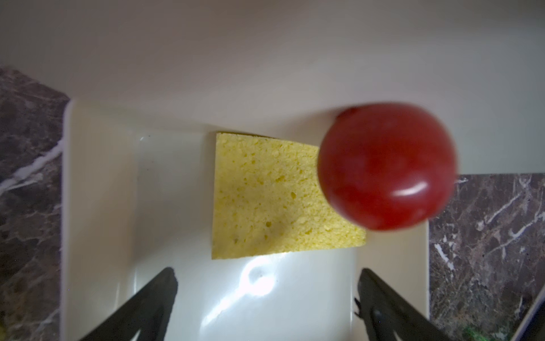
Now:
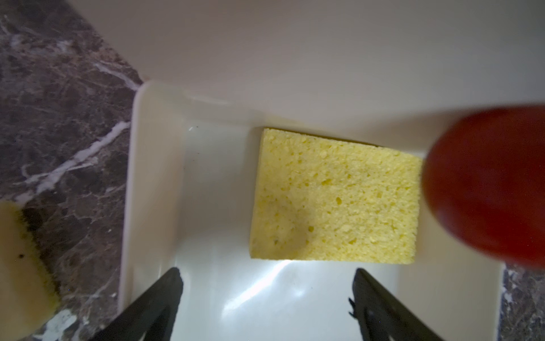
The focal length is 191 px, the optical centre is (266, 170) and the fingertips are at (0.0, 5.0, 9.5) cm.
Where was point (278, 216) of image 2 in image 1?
[236, 216]
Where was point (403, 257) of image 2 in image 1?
[356, 240]
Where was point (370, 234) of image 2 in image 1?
[324, 223]
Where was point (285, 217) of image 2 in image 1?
[243, 216]
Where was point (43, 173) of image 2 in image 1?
out of view
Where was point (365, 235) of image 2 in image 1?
[320, 224]
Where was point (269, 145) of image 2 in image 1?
[222, 149]
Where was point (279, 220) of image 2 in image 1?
[237, 220]
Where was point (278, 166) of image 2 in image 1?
[233, 168]
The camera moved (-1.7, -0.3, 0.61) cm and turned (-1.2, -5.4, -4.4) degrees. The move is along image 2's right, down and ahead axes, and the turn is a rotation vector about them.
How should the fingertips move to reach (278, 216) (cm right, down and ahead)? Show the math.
In image 1: (236, 216)
Lens distortion: small
Without the rotation = (236, 216) rotated by (1.2, 5.4, 4.4) degrees = (251, 210)
Disparity in x = 251 − 278 = -27 px
Pixels from centre = 251 − 266 = -15 px
Depth = (focal length × move right − pixels from centre × move ahead) ÷ disparity = (191 × (-1.7) − (-15) × 0.61) ÷ (-27) = (-324.7 − (-9.15)) ÷ (-27) = -315.55 ÷ (-27) = 11.7 cm
Right of the camera = (x − centre x) × depth ÷ focal length = (278 − 266) × 11.7 ÷ 191 = 0.7 cm
Down from the camera = (y − centre y) × depth ÷ focal length = (216 − 170) × 11.7 ÷ 191 = 2.8 cm
From the fingertips = (right, down, depth) − fingertips = (0.7, 2.8, 11.7) − (0.0, 5.0, 9.5) = (0.7, -2.2, 2.2) cm
Between the fingers? no
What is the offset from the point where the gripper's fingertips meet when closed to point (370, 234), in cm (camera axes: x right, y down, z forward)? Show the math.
In image 1: (324, 223)
Lens distortion: small
Without the rotation = (324, 223) rotated by (1.2, 5.4, 4.4) degrees = (340, 225)
Disparity in x = 340 − 370 = -30 px
Pixels from centre = 340 − 266 = 74 px
Depth = (focal length × move right − pixels from centre × move ahead) ÷ disparity = (191 × (-1.7) − 74 × 0.61) ÷ (-30) = (-324.7 − 45.14) ÷ (-30) = -369.84 ÷ (-30) = 12.3 cm
Right of the camera ≈ 6.7 cm
Down from the camera ≈ 3.9 cm
From the fingertips = (right, down, depth) − fingertips = (6.7, 3.9, 12.3) − (0.0, 5.0, 9.5) = (6.7, -1.1, 2.8) cm
Between the fingers? no
